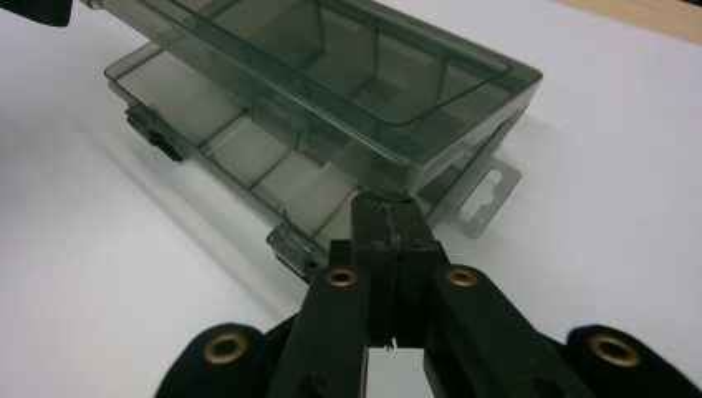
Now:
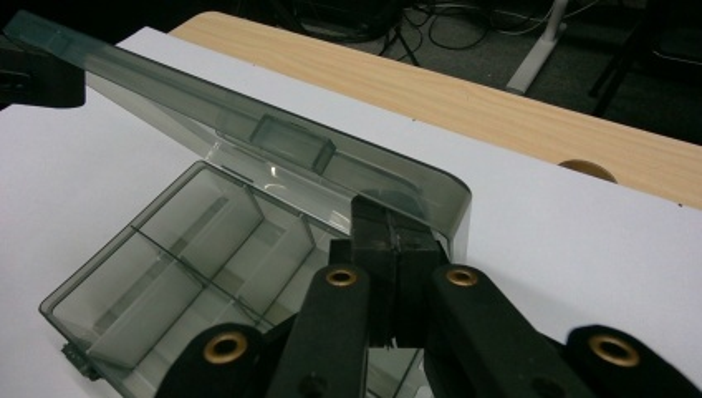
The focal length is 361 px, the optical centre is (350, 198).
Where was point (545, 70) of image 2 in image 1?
hidden
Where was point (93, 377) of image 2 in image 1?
[155, 141]
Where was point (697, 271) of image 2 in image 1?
out of view
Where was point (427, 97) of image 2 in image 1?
out of view
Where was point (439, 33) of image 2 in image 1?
out of view
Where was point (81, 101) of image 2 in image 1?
moved
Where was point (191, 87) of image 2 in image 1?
out of view
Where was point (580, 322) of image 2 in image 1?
[652, 163]
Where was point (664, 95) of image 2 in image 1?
out of view
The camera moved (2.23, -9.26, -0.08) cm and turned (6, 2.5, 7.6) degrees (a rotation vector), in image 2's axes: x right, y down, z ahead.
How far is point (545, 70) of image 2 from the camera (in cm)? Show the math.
In image 1: hidden, so can't triangulate
Estimated depth ~ 136.9 cm
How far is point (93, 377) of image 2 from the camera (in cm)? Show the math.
In image 1: (155, 141)
Lens distortion: small
Corrected for the turn = (155, 141) rotated by (-6, -2.5, -7.6) degrees = (132, 206)
Shift in y = 206 - 377 = -171 px
Pixels from centre = 206 - 198 = 8 px
Depth = (focal length * move down - pixels from centre * move ahead) / shift = (361 * (-9.26) - 8 * (-0.08)) / (-171) = (-3342.86 - (-0.64)) / (-171) = -3342.22 / (-171) = 19.5 cm
